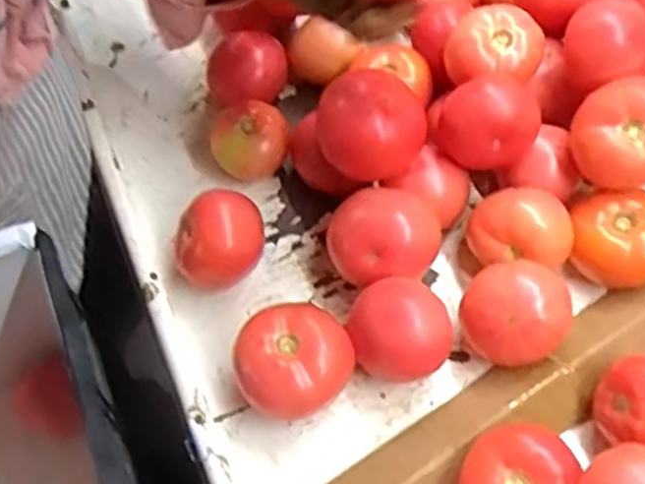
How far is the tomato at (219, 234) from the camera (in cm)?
61.2
